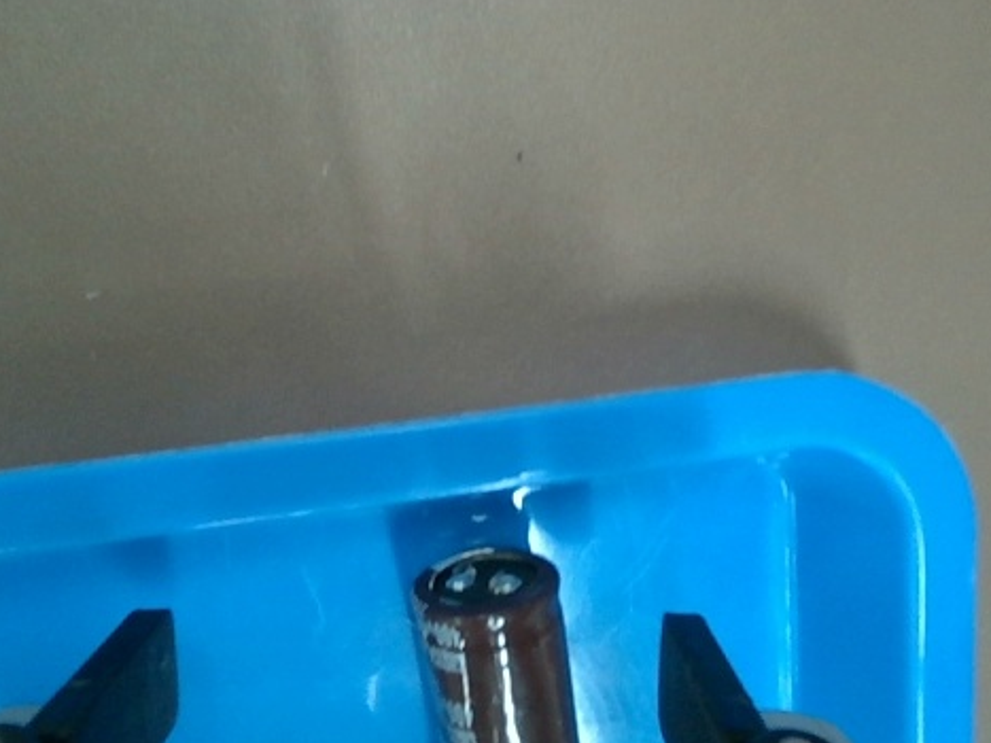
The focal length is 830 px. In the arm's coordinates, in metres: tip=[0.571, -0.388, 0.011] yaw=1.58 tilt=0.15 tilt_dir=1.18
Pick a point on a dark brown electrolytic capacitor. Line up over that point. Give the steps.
Dark brown electrolytic capacitor: pixel (489, 614)
Where the gripper would land: (417, 659)
Error right in the image ≈ 0.013 m
Error up in the image ≈ 0.014 m
Image right, in the arm's axes = (cos(yaw), sin(yaw)) = (cos(1.58), sin(1.58)) = (-0.009, 1.000)
Image up, in the arm's axes = (-sin(yaw), cos(yaw)) = (-1.000, -0.009)
Move = error right * image right + error up * image up = 0.013 * (-0.009, 1.000) + 0.014 * (-1.000, -0.009) = (-0.014, 0.013) m
New position = tip + move = (0.571, -0.388) + (-0.014, 0.013) = (0.557, -0.375) m
Length of the move = sqrt((-0.014)^2 + 0.013^2) = 0.019 m
Lined up already (within 0.02 m)? 0.019 < 0.02, so yes
